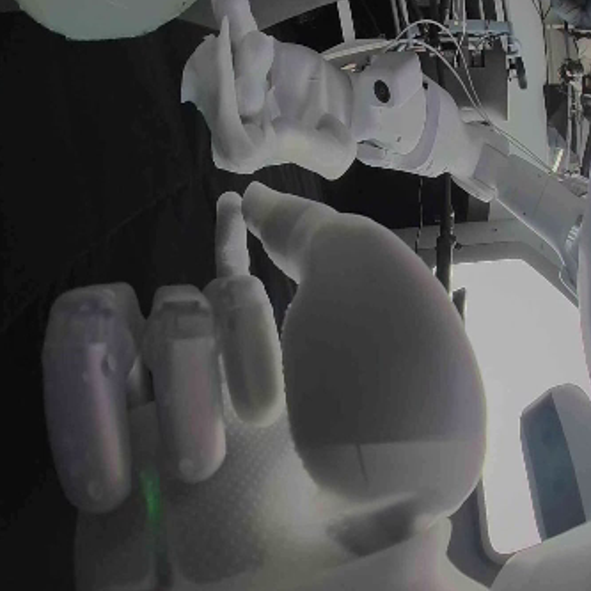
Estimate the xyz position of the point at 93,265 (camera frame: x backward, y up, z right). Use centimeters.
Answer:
(-43.9, 4.6, -48.1)

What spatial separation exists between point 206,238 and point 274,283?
69.8 centimetres

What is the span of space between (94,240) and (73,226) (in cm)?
6.2

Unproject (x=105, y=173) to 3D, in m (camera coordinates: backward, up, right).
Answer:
(-0.442, 0.235, -0.475)

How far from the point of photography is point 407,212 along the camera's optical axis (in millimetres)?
2751

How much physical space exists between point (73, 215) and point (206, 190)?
1.665ft

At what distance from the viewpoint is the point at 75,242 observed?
1.283 ft

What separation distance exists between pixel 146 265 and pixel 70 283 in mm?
231

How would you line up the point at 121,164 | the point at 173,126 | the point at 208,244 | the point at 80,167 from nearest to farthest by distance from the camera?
the point at 80,167 → the point at 121,164 → the point at 173,126 → the point at 208,244

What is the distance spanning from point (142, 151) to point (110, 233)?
0.216 metres

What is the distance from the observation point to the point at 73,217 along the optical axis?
0.380m

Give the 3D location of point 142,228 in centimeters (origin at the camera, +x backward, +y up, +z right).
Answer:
(-57.3, 14.5, -43.0)

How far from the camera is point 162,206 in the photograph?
2.072 feet

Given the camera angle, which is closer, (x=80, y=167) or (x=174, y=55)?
(x=80, y=167)

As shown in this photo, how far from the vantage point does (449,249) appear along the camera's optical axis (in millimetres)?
599

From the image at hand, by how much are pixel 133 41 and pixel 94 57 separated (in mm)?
146

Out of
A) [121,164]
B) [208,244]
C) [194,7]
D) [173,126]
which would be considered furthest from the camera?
[208,244]

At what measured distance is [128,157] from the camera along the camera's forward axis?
1.631ft

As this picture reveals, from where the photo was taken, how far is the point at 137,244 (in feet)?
1.840

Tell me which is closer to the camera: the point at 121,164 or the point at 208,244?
the point at 121,164

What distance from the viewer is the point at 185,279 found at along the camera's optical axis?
2.477 feet

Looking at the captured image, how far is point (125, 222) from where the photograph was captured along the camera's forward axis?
20.31 inches

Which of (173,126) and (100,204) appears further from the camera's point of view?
(173,126)
